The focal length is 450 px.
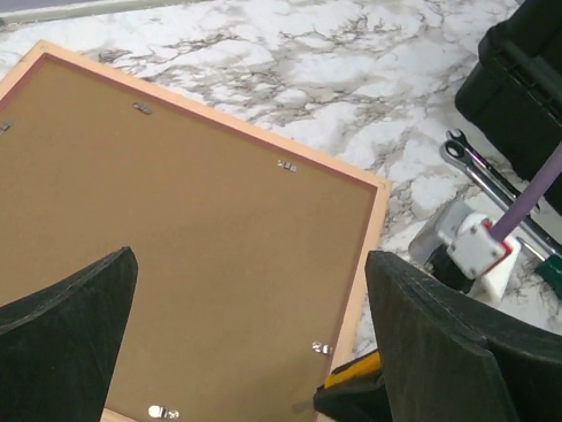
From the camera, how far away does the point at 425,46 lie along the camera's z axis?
67.6cm

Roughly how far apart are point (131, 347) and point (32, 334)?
0.328 metres

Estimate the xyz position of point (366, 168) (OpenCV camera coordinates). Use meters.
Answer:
(0.102, -0.051, 0.545)

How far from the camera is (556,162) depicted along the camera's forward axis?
0.194 meters

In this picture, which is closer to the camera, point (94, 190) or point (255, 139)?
point (94, 190)

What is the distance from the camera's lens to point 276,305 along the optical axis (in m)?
0.432

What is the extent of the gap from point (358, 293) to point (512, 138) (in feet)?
1.002

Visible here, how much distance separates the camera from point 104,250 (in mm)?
421

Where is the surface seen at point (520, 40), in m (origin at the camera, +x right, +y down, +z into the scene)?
(0.270, -0.192, 0.507)

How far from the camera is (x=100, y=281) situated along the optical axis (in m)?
0.118

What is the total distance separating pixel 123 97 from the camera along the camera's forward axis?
0.507m

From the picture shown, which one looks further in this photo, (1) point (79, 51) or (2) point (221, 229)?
(1) point (79, 51)

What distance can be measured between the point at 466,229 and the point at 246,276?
261 millimetres

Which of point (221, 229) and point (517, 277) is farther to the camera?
point (517, 277)

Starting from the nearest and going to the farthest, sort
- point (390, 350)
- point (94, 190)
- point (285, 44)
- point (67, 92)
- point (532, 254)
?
point (390, 350) → point (94, 190) → point (67, 92) → point (532, 254) → point (285, 44)

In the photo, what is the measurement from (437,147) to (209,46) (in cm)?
32.4

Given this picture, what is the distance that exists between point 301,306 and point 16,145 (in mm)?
331

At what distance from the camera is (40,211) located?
0.425 metres

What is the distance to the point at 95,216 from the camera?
43.4cm

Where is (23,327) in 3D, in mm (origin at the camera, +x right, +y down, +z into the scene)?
(-49, 22, 84)

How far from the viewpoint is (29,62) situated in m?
0.497

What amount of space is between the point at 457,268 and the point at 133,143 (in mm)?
375

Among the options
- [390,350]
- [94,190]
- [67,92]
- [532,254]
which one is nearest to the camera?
[390,350]
